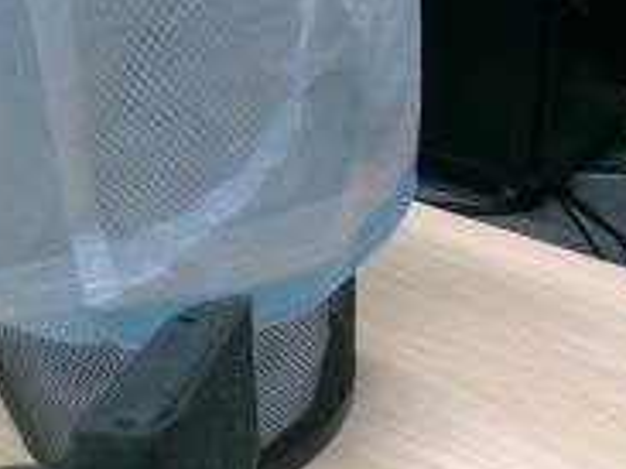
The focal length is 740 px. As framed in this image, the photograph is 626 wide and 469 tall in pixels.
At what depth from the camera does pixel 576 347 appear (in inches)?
18.13

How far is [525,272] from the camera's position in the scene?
21.52 inches

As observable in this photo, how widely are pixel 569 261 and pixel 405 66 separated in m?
0.30

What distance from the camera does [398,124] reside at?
1.073 feet

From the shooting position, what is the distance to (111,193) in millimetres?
269

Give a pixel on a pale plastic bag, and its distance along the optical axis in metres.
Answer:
(53,104), 0.247 metres

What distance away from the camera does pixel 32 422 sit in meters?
0.37

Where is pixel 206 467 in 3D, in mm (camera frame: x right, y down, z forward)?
(-11, 26, 81)

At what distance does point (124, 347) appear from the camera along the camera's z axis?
303 millimetres

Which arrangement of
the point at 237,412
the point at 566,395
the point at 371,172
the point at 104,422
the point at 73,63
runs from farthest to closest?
the point at 566,395 → the point at 371,172 → the point at 73,63 → the point at 237,412 → the point at 104,422

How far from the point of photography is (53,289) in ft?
0.92

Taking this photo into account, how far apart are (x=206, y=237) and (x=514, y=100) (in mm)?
1674

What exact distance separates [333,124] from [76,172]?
0.09 metres

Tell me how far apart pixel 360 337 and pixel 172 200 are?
0.799 ft

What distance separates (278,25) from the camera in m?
0.26

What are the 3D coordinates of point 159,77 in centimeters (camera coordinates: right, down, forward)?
(-4.9, -5.0, 25.4)

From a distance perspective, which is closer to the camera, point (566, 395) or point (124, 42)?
point (124, 42)

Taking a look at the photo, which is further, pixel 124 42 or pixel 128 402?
pixel 124 42
